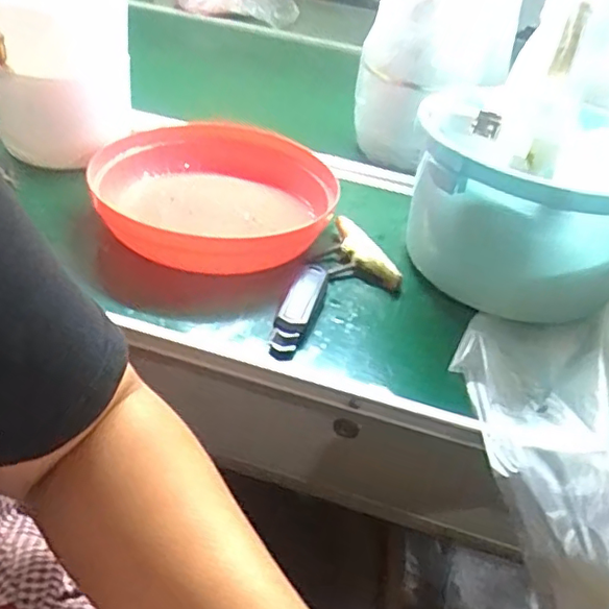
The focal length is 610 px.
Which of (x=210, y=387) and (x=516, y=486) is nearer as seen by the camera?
(x=516, y=486)

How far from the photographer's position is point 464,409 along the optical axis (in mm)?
425

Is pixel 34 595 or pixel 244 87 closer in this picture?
pixel 34 595

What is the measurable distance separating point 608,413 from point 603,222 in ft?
0.426

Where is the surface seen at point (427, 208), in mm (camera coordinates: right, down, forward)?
(95, -75, 479)

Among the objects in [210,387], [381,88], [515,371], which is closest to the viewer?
[515,371]

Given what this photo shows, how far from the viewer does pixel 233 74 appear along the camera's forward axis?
3.164 ft

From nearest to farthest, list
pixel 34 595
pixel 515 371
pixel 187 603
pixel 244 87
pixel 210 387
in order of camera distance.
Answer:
pixel 187 603 → pixel 34 595 → pixel 515 371 → pixel 210 387 → pixel 244 87

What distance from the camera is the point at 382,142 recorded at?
649mm

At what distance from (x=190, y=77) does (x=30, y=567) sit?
833 mm

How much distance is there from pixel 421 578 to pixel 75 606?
552 millimetres

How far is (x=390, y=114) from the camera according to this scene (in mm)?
609

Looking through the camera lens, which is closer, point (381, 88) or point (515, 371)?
point (515, 371)

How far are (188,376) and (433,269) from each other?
230 millimetres

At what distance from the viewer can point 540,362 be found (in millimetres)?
463

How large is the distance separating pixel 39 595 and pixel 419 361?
28.6 centimetres

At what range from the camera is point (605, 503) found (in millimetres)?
378

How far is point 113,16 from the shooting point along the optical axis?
573 mm

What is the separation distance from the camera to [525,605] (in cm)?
76.8

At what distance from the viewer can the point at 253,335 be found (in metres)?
0.451

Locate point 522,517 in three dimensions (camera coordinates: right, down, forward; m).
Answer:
(0.135, 0.132, 0.380)

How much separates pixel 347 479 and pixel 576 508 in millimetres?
191

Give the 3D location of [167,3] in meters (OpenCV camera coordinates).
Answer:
(-0.228, -0.500, 1.023)
